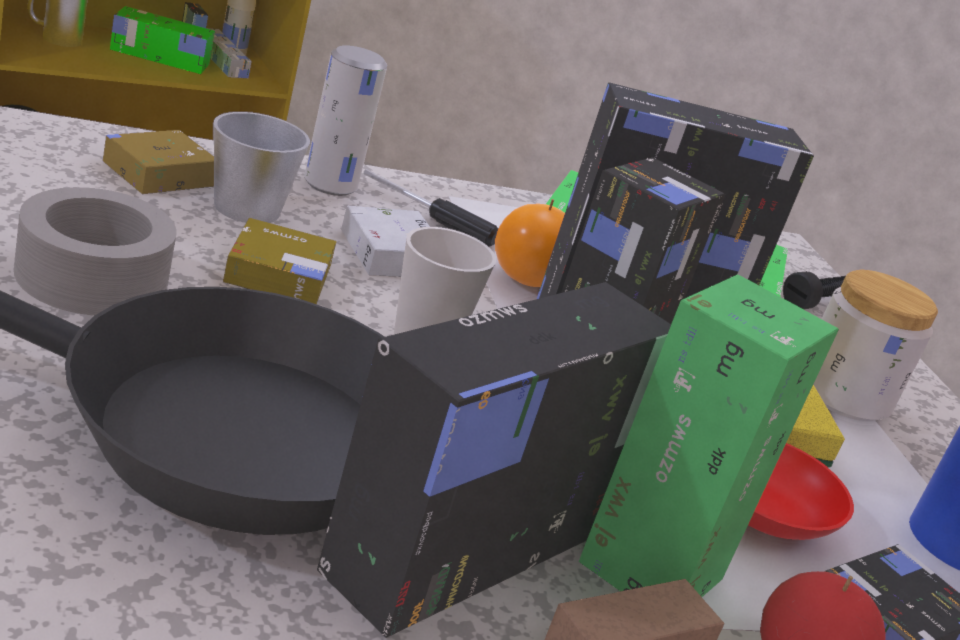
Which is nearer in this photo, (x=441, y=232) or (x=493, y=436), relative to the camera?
(x=493, y=436)

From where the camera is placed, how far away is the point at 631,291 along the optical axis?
0.855 m

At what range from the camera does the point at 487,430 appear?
64.0 cm

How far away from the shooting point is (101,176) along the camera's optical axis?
108.3 cm

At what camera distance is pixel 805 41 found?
125.30 inches

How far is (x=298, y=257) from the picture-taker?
99.3 cm

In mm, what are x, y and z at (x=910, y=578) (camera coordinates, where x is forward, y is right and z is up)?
(818, 286, -172)

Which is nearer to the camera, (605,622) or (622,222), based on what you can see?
(605,622)

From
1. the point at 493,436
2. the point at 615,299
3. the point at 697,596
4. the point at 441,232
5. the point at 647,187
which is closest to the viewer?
the point at 493,436

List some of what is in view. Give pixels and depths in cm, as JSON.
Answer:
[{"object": "cup", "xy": [253, 169], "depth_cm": 104.6}]

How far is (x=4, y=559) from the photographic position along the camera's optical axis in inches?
25.79

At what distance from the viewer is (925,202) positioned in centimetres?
323.0

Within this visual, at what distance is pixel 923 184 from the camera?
3.215 meters

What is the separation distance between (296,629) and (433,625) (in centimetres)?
8.0

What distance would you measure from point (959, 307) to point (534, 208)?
8.296 ft

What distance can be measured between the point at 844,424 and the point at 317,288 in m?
0.460

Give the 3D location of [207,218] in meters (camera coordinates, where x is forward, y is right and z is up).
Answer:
(1.067, -0.236, 0.088)

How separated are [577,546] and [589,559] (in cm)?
2.3
